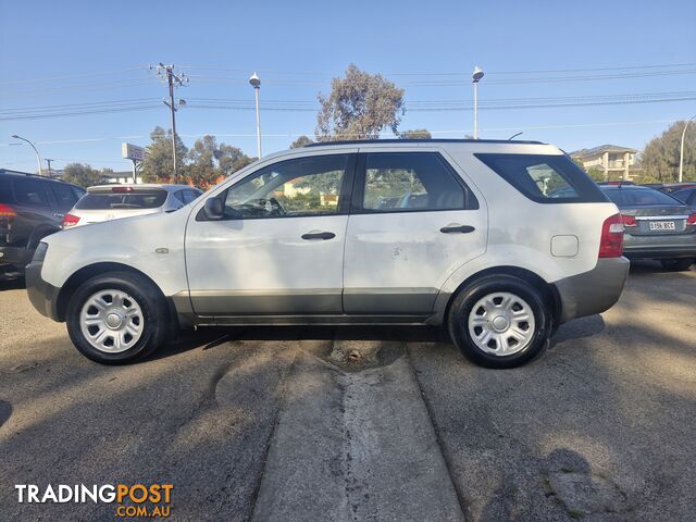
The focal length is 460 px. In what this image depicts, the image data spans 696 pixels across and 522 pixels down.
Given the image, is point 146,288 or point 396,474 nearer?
point 396,474

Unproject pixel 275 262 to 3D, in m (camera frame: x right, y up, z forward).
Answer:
(-0.60, -0.01, 3.79)

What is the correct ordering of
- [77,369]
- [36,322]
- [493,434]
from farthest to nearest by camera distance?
[36,322], [77,369], [493,434]

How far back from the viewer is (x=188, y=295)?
3.87 meters

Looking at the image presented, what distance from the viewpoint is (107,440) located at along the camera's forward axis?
275 centimetres

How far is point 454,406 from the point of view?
10.3ft

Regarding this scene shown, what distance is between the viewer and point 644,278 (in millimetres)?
7609

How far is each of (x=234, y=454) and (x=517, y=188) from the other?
9.52ft

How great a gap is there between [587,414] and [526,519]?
124cm

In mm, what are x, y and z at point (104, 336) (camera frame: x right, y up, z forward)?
(-2085, -648, 3904)

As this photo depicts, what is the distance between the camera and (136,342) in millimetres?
3893

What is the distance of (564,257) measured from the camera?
12.1 ft

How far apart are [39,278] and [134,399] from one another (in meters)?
1.57

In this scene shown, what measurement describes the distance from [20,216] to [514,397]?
7326 mm

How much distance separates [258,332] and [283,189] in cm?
168

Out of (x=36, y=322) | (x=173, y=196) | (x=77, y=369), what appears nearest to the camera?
(x=77, y=369)

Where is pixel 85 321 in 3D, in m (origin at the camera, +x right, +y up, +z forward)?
(-2.25, -0.52, 3.90)

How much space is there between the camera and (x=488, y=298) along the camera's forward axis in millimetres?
3721

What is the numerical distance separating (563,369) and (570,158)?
1820mm

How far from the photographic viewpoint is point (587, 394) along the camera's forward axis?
3332 mm

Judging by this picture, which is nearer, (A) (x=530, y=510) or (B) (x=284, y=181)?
(A) (x=530, y=510)

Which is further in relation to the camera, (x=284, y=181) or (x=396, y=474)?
(x=284, y=181)

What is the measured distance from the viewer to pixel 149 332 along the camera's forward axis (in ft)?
12.7
